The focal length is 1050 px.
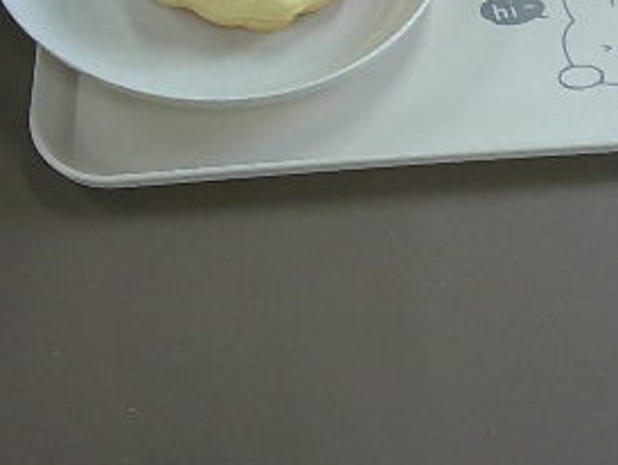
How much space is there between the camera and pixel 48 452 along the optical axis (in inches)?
14.99

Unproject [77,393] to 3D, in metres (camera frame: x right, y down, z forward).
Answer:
(-0.082, 0.057, 0.390)

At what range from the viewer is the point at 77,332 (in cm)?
40.0

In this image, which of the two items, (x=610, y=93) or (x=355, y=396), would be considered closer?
(x=355, y=396)

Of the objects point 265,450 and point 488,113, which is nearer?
point 265,450

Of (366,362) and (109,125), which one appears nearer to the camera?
(366,362)

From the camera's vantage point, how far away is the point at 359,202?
0.415m

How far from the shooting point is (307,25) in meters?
0.445

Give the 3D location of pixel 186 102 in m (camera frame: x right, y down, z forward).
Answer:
(-0.047, -0.050, 0.404)

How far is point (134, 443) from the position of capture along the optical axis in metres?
0.380

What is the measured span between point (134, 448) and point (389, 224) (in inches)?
4.89

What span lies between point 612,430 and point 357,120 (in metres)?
0.157

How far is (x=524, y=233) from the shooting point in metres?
0.404

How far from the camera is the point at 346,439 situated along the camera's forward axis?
37.5 centimetres

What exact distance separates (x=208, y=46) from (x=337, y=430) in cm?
16.9

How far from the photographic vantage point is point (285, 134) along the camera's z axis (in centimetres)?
42.8

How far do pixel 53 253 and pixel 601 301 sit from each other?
0.210m

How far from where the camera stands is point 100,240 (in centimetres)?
41.6

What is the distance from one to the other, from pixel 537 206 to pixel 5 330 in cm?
20.7

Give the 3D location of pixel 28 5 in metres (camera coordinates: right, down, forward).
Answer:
(-0.113, -0.092, 0.430)

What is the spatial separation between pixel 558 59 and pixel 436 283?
116 mm
